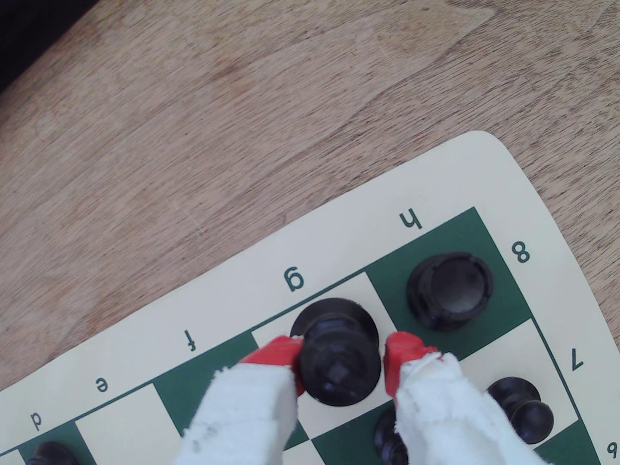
Q1. Let me know the depth of pixel (413, 320). Answer in millimetres.
A1. 150 millimetres.

Q2. Does pixel (326, 51) lie beyond 200 millimetres of the camera? Answer yes or no.
A2. No.

Q3. camera to pixel (465, 228) distance pls
Answer in millimetres.
A3. 153 millimetres.

Q4. Report the depth value at pixel (305, 158). Answer in millimetres.
A4. 163 millimetres.

Q5. Where along the depth axis is pixel (145, 368), counting from the camera, in millimetres?
A5. 158 millimetres.

Q6. What is the distance between the camera and pixel (119, 224), in millimetres?
A6. 168 millimetres.

Q7. Measure the straight-line distance from pixel (119, 224) to pixel (326, 51). Answer in millimetres.
A7. 90 millimetres.

